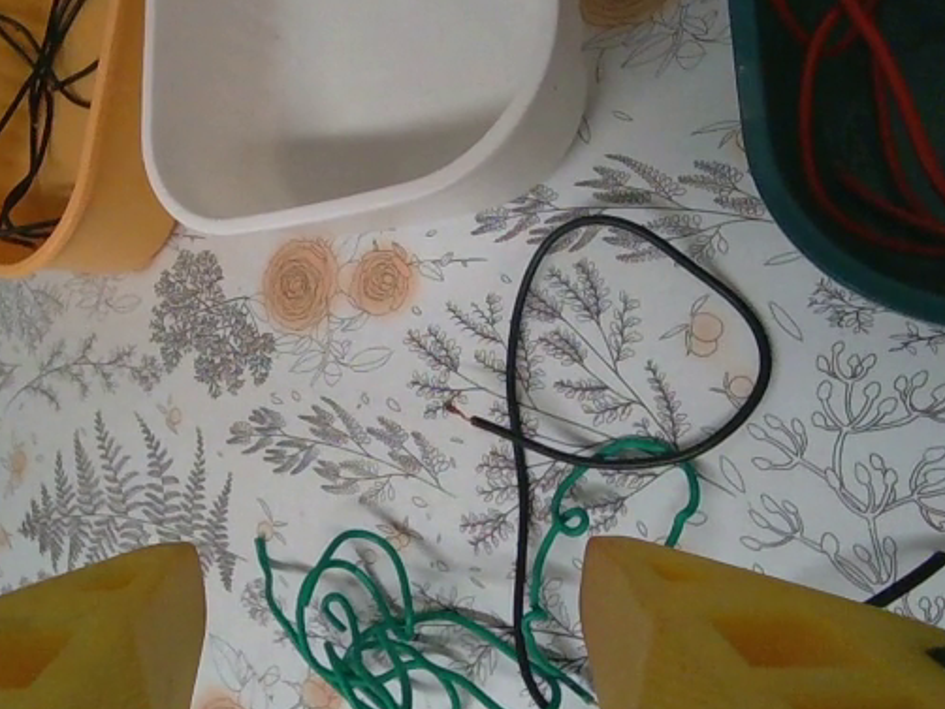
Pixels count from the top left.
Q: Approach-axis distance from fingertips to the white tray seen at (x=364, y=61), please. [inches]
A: 9.8 inches.
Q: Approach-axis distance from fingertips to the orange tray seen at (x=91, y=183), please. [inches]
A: 8.6 inches.
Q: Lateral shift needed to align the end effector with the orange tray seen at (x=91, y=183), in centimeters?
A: Left by 11.7 centimeters.
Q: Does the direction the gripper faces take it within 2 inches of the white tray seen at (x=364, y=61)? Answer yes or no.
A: Yes.
